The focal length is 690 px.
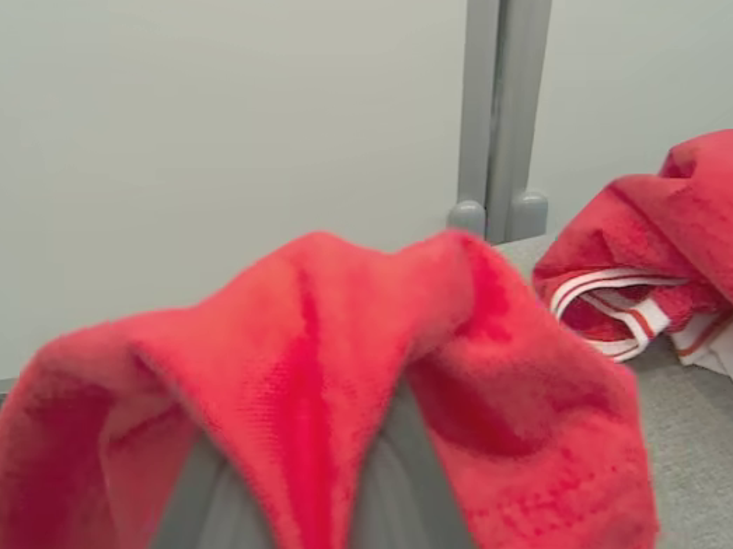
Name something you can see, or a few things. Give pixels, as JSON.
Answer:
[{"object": "cloth", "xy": [302, 355]}]

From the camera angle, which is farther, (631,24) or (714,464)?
(631,24)

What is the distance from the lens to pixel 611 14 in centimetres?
66.0

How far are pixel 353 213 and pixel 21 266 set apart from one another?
0.346 meters

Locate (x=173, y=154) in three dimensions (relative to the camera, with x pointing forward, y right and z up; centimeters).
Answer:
(64.0, -18.5, 11.5)

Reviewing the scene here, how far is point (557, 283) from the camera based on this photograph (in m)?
0.366

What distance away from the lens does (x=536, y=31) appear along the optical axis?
0.657 m

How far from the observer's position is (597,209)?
1.181 ft

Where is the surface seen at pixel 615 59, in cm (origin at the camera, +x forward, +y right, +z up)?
(68.6, 24.3, 21.0)

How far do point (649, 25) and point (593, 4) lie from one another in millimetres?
64

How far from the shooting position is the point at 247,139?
648 millimetres

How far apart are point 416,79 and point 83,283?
397 mm

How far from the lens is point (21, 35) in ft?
1.808

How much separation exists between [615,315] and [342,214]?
1.320 feet

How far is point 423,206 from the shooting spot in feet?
2.400

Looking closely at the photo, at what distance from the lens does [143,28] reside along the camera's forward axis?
57.2 cm

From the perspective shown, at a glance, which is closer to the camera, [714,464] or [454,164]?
[714,464]
